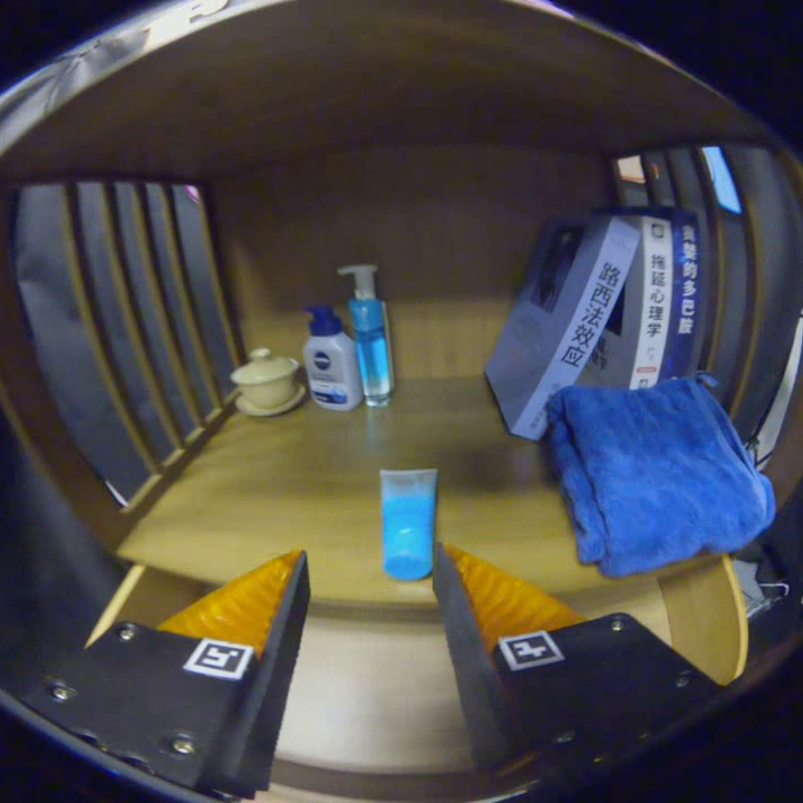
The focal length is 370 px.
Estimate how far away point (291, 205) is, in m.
0.39
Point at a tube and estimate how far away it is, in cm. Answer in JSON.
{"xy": [408, 564], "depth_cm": 20.0}
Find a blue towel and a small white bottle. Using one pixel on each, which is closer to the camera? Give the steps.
Blue towel: pixel (666, 486), depth: about 17.4 cm
Small white bottle: pixel (329, 352), depth: about 40.1 cm
Depths: 17.4 < 40.1
Answer: blue towel
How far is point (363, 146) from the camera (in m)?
0.33
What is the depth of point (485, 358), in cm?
48.1
